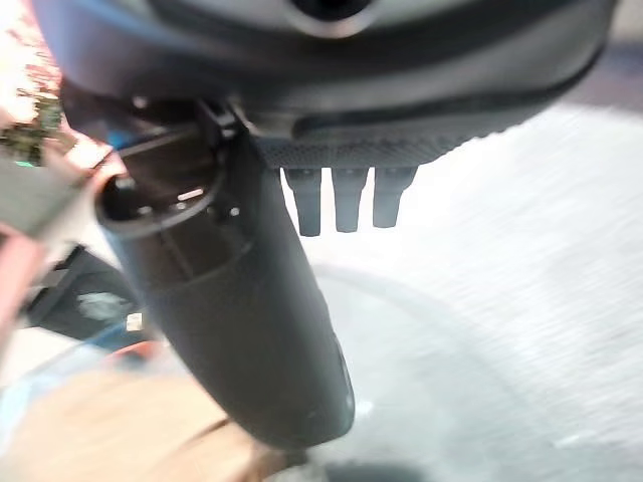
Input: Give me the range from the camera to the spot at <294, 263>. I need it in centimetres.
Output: 7.0 cm from the camera.
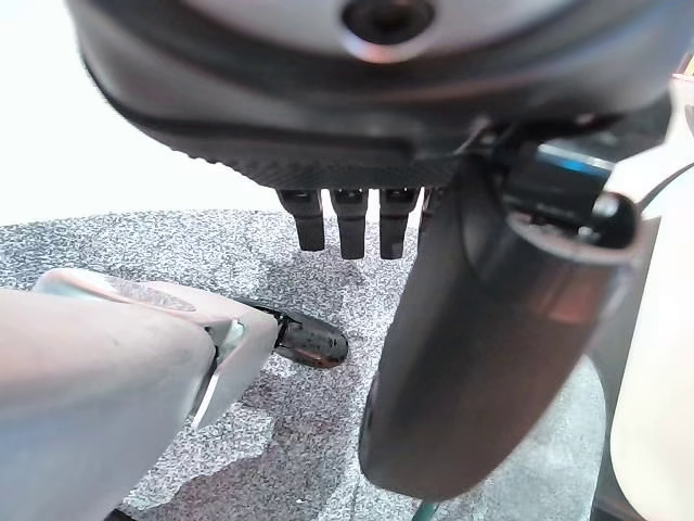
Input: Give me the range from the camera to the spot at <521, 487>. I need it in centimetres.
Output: 53.9 cm from the camera.
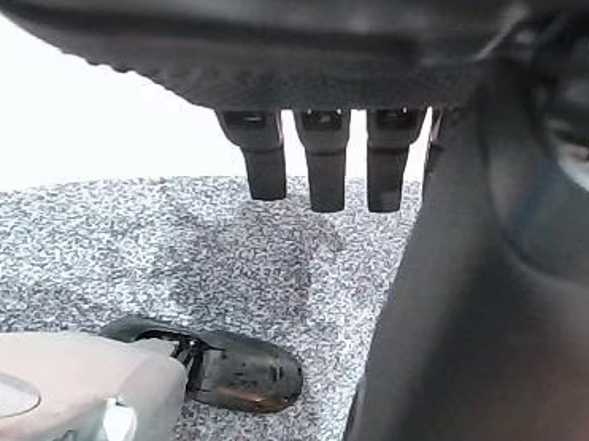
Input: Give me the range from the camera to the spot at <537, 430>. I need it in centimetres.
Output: 6.3 cm from the camera.
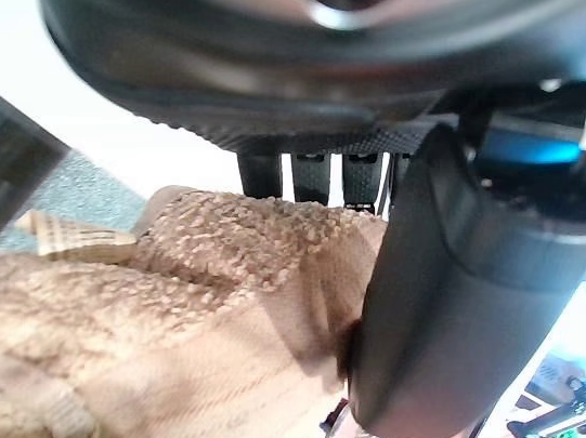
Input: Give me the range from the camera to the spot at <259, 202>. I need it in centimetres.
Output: 9.3 cm from the camera.
